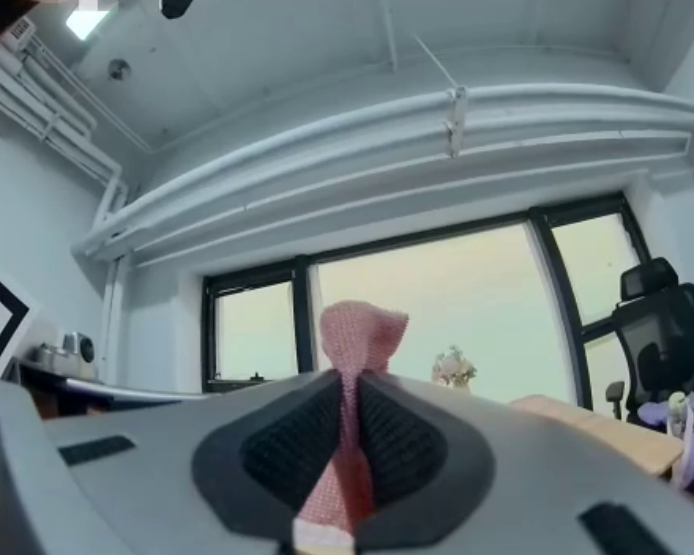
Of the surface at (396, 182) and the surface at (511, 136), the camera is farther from the surface at (396, 182).
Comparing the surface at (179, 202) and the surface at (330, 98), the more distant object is the surface at (330, 98).
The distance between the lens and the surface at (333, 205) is 1.4 meters.
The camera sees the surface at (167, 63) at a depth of 1.2 meters.
